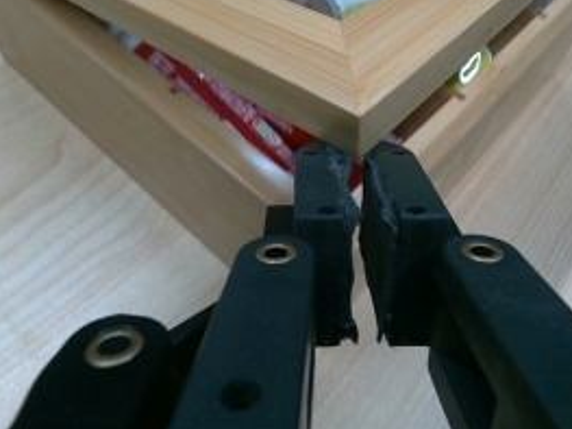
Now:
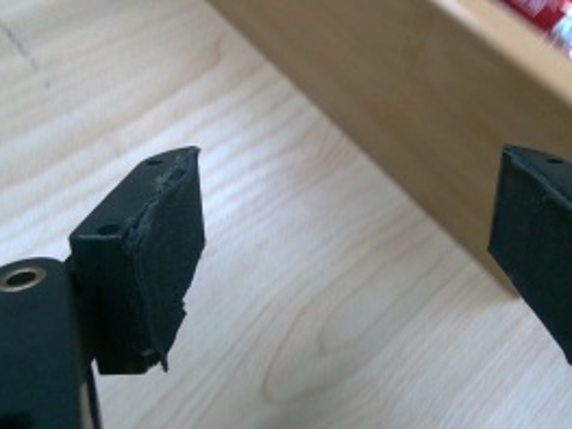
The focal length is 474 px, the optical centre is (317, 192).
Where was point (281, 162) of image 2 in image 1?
[114, 248]
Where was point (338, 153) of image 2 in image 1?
[165, 233]
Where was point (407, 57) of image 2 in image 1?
[178, 164]
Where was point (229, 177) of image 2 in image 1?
[64, 269]
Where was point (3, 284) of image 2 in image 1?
on the gripper
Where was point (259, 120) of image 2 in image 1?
[95, 212]
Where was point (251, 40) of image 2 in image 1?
[88, 136]
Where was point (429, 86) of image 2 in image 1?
[198, 185]
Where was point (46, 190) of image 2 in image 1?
out of view
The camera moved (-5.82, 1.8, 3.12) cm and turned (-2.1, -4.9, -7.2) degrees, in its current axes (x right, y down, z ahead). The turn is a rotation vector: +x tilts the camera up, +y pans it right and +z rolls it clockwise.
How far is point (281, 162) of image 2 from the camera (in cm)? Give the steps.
In image 1: (114, 248)
Lens distortion: small
With the camera's turn undone = (114, 248) rotated by (2.1, 4.9, 7.2) degrees = (157, 207)
Parallax in x = 157 − 281 = -124 px
Pixels from centre = 157 − 317 = -160 px
Depth = (focal length × move right − pixels from centre × move ahead) / parallax = (474 × (-5.82) − (-160) × 3.12) / (-124) = (-2758.68 − (-499.2)) / (-124) = -2259.48 / (-124) = 18.2 cm
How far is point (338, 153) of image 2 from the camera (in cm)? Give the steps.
In image 1: (165, 233)
Lens distortion: small
With the camera's turn undone = (165, 233) rotated by (2.1, 4.9, 7.2) degrees = (206, 198)
Parallax in x = 206 − 338 = -132 px
Pixels from centre = 206 − 317 = -111 px
Depth = (focal length × move right − pixels from centre × move ahead) / parallax = (474 × (-5.82) − (-111) × 3.12) / (-132) = (-2758.68 − (-346.32)) / (-132) = -2412.36 / (-132) = 18.3 cm
